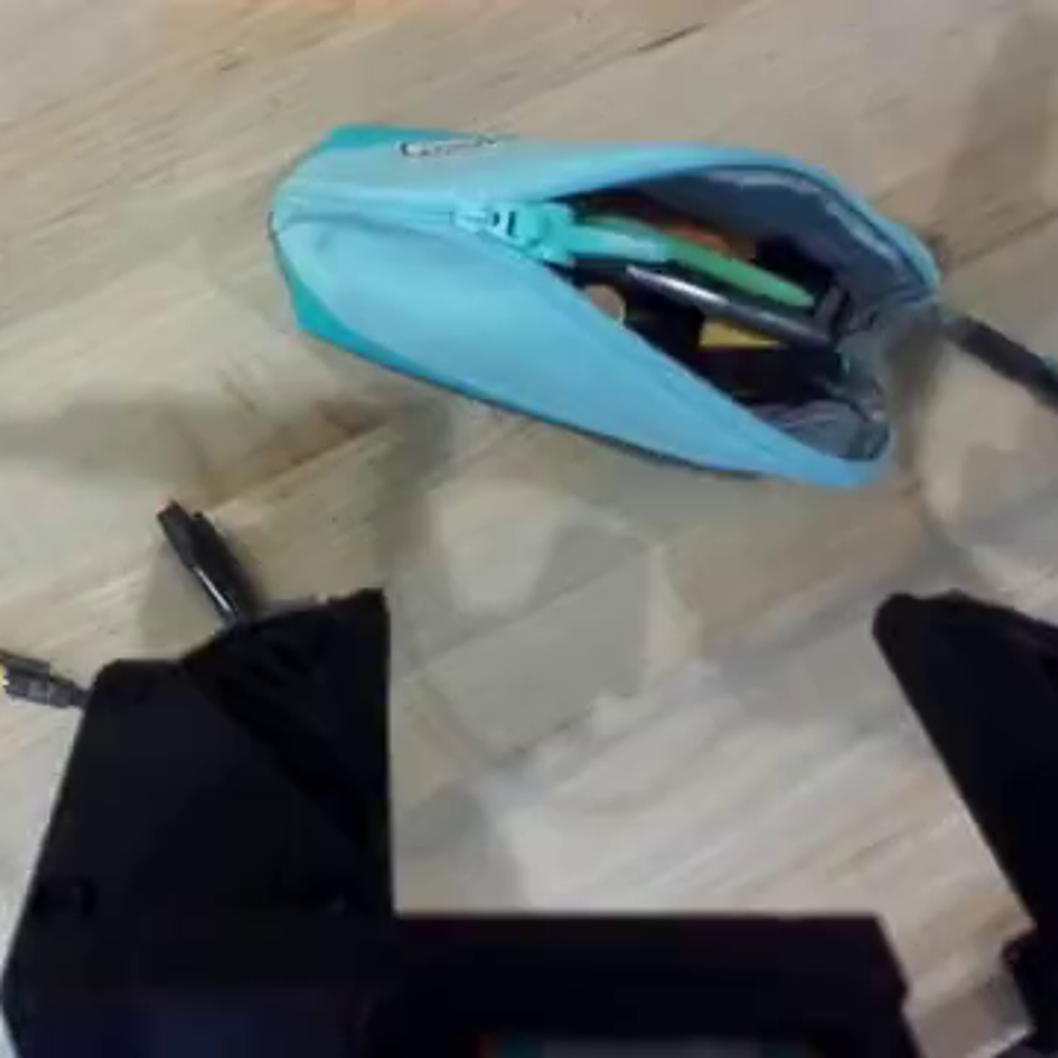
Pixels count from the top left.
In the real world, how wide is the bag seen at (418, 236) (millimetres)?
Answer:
95 millimetres.
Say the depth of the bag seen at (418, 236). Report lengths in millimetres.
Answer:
334 millimetres.
